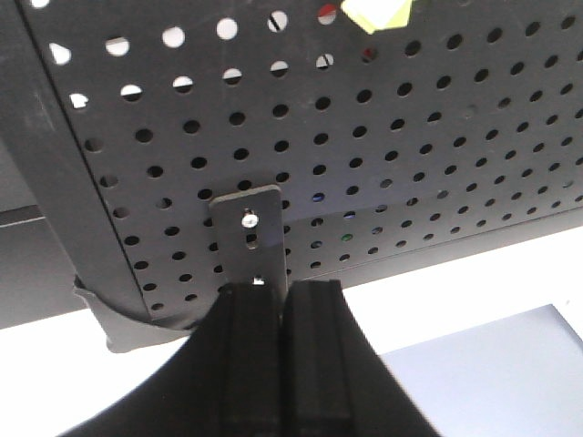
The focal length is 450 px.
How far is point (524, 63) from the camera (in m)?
0.18
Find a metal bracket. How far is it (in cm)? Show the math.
Location: (248, 220)
Endpoints: (219, 248), (283, 243)
Size in pixels = sqrt((283 - 219)**2 + (248 - 243)**2) = 64 px
True size ~ 2.9 cm
Depth = focal length * true size / size in pixels = 450 * 2.9 / 64 = 20.4 cm
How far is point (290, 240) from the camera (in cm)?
21.1
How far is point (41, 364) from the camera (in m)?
0.23
